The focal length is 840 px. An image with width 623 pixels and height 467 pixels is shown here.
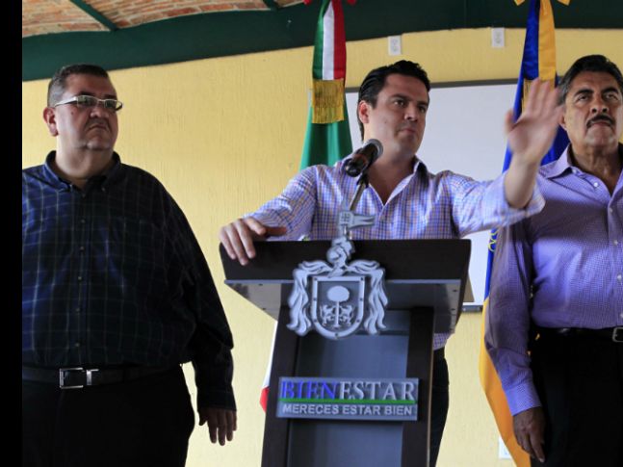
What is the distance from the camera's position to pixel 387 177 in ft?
7.37

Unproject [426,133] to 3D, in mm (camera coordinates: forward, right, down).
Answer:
(4758, 653, -571)

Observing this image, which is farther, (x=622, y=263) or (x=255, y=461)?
(x=255, y=461)

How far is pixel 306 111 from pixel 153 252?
2.81 metres

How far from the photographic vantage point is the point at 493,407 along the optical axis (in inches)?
111

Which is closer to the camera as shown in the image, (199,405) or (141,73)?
(199,405)

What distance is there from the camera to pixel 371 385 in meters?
1.60

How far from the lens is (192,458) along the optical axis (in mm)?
4926

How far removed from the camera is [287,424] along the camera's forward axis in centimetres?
163

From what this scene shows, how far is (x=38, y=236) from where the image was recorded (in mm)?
2280

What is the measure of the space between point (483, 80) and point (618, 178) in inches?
102

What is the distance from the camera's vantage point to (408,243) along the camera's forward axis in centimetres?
158

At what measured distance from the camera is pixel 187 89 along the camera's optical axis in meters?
5.24

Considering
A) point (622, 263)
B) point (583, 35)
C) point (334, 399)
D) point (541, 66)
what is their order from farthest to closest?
point (583, 35)
point (541, 66)
point (622, 263)
point (334, 399)

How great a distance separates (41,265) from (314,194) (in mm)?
750

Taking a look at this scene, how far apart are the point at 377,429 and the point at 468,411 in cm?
304

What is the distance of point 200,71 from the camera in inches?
206

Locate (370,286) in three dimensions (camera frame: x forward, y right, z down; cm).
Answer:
(159, 11, 10)

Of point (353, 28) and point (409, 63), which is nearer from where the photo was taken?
point (409, 63)

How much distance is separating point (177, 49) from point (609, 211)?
3.72 metres

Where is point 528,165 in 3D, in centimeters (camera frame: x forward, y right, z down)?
(176, 46, -14)

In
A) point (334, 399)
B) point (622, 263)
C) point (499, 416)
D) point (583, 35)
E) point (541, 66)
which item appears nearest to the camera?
point (334, 399)

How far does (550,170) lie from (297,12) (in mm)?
3144
